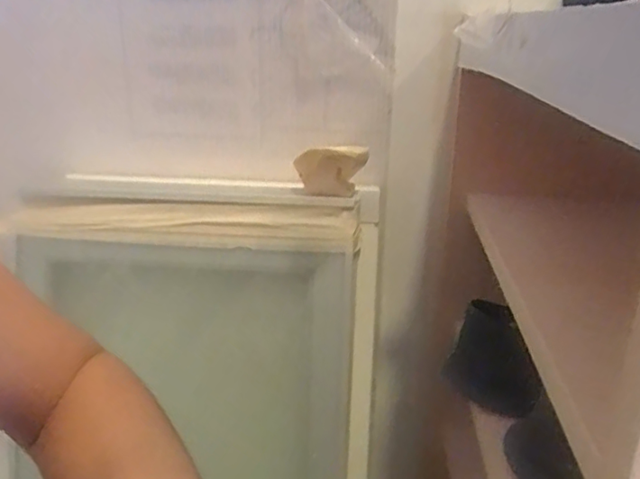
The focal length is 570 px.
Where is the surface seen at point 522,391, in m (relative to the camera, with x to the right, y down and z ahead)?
(0.171, 0.128, 0.482)

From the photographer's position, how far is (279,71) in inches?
25.34

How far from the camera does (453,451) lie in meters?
0.73

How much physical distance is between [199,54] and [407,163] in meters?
0.30

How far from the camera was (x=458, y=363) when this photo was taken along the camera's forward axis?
56.1 centimetres

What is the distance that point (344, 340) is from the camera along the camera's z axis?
60.3 centimetres

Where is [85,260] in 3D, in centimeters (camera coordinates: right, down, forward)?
(-25.6, 2.3, 62.3)

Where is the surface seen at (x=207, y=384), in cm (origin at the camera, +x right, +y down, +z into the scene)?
(-12.1, 15.7, 61.9)

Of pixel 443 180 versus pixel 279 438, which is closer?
pixel 279 438

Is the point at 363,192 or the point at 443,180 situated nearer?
the point at 363,192

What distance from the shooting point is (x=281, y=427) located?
1.983 ft

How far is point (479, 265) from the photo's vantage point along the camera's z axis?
2.207 feet

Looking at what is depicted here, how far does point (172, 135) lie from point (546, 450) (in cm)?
51.0

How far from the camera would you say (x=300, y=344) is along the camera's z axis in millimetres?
607

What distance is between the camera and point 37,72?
0.67 metres

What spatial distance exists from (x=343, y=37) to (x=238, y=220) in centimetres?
22.7

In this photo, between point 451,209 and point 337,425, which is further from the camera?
point 451,209

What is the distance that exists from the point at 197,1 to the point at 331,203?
10.57 inches

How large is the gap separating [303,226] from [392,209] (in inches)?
9.44

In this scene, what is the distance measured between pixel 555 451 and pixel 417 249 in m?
0.37

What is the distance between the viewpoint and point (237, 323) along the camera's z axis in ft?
2.01
